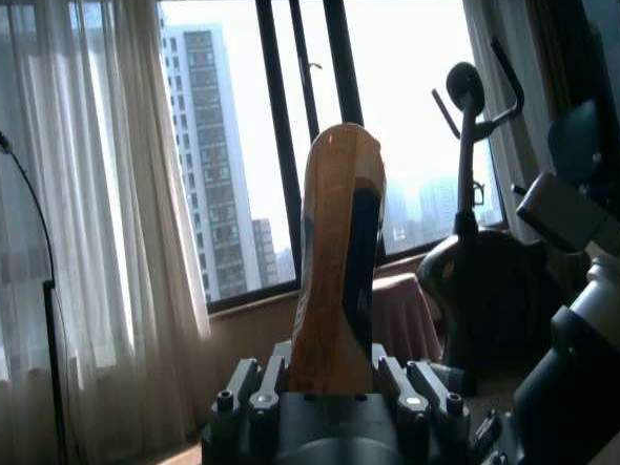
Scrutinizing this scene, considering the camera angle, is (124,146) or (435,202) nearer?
(124,146)

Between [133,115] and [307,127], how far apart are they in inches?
47.59

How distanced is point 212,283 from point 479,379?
169.0 cm

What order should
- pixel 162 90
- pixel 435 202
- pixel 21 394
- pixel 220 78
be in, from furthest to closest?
pixel 435 202 → pixel 220 78 → pixel 162 90 → pixel 21 394

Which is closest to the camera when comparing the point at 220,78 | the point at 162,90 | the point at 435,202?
the point at 162,90

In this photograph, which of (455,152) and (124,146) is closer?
(124,146)

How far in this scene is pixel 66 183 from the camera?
6.624ft

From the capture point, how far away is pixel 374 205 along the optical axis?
0.20 metres

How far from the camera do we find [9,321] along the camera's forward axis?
185.7cm

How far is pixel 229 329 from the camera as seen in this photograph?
2246 mm

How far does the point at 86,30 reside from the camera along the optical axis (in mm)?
2164

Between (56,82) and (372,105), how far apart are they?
2.21m

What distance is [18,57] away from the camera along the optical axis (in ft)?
6.75

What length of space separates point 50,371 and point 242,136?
5.160 feet

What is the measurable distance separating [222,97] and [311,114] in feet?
2.22

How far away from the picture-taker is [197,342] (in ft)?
6.84

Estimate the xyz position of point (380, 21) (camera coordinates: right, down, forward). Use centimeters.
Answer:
(61.9, -138.6, 300.7)

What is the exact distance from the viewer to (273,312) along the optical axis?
2328 millimetres

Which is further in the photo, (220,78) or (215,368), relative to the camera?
(220,78)

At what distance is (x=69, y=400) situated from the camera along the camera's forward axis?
1.85 m

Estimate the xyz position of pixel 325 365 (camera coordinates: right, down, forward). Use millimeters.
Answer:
(8, 50, 171)

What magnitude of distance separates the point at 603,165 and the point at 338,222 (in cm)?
343.5

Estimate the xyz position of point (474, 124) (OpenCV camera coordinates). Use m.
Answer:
(0.931, -0.460, 1.937)
